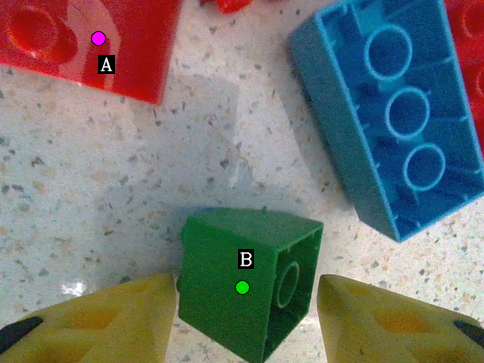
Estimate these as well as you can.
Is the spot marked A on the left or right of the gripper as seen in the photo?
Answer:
left
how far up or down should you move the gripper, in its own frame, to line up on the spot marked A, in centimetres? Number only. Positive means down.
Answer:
-7.2
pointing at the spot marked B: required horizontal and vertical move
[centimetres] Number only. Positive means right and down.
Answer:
(-0.1, -1.6)
